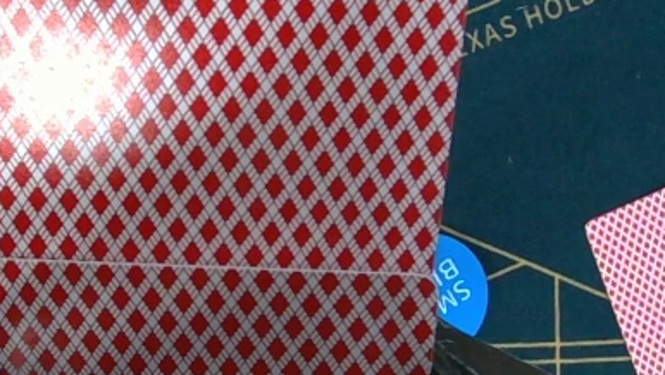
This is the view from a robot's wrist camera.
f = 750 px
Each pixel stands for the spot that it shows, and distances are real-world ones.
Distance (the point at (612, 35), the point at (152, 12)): 0.262 m
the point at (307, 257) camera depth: 0.095 m
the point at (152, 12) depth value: 0.089 m
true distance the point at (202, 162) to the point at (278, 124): 0.010 m
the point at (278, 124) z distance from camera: 0.093 m
